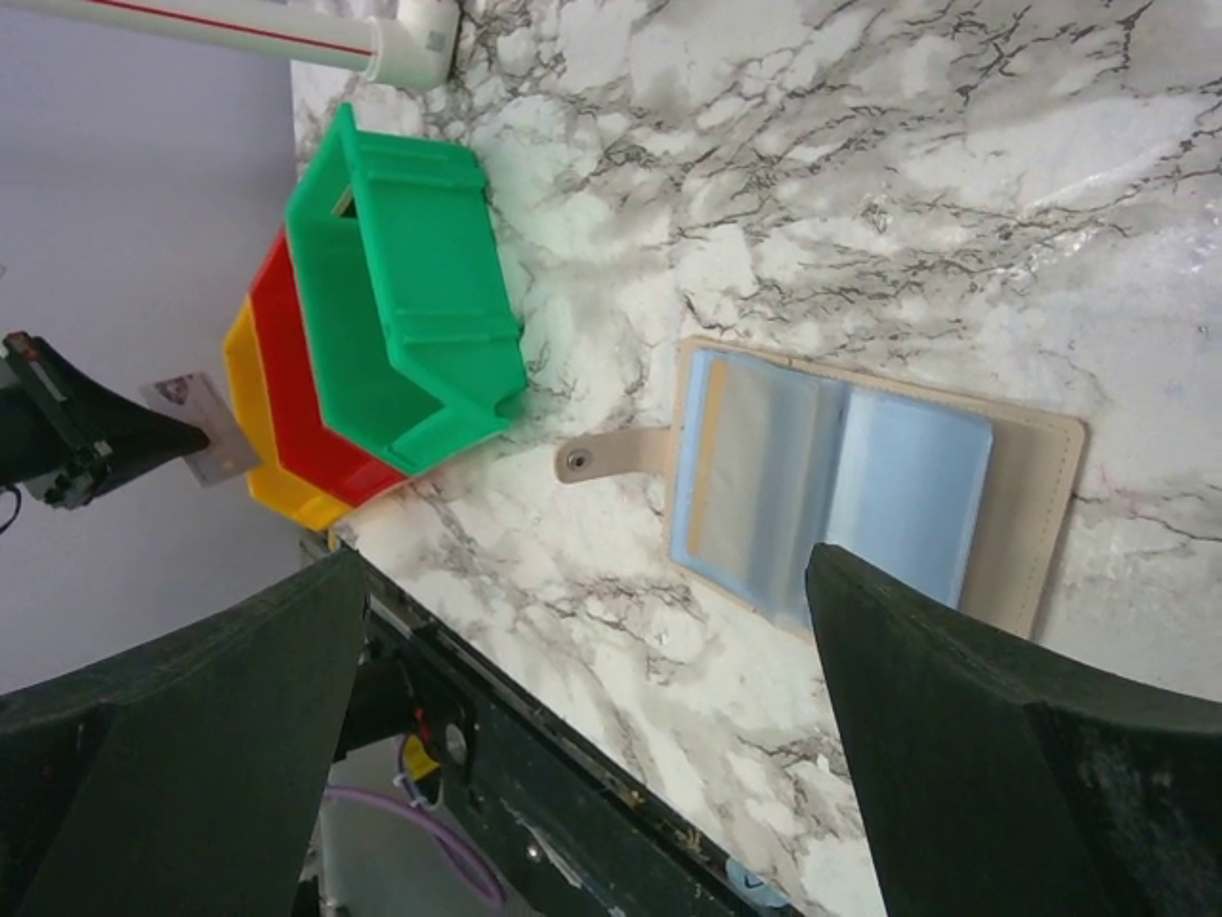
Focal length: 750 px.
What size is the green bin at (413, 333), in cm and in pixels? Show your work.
Real size ≈ 18.2 cm
Edge pixels: (375, 134), (438, 462)
Size in pixels = √((438 - 375)² + (462 - 134)²) = 334 px
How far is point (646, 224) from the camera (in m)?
0.331
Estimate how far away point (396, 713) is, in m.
0.584
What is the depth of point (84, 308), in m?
0.651
